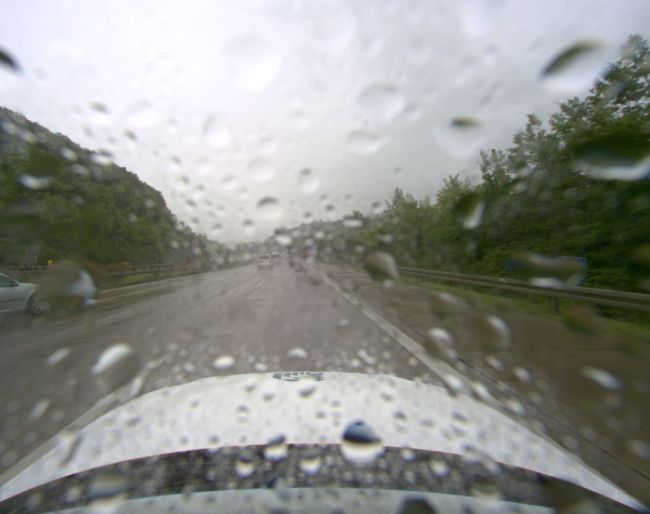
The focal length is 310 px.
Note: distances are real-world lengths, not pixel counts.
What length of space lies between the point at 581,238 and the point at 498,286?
4.65m

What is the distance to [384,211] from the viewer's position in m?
41.7

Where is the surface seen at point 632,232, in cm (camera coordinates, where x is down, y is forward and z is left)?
(-69, 1008, -888)

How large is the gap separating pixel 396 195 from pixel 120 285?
32.9 metres

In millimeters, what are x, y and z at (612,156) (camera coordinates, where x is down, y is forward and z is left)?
(-3259, 11288, -9365)

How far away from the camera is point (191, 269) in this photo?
1196 inches

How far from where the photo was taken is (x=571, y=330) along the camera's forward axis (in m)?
6.53

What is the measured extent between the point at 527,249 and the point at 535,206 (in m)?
1.95

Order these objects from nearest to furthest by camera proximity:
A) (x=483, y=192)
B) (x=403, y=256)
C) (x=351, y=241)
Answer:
(x=483, y=192) < (x=403, y=256) < (x=351, y=241)

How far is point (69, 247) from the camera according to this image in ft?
146

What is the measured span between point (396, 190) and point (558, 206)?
27.4 m

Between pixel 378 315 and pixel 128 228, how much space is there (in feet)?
246

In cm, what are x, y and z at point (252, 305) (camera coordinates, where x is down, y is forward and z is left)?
(151, 960, 230)

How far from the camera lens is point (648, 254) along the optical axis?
10407 mm

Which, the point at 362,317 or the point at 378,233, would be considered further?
the point at 378,233

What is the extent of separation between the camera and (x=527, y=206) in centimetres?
1490

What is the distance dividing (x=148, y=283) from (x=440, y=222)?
2089cm

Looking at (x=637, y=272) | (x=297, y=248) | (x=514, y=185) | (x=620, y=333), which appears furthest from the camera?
(x=297, y=248)

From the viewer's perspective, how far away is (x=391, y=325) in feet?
22.7

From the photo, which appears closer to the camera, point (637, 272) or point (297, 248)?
point (637, 272)

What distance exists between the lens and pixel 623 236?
34.2 feet

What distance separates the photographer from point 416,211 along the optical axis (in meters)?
34.6

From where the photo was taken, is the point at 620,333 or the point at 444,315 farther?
the point at 444,315
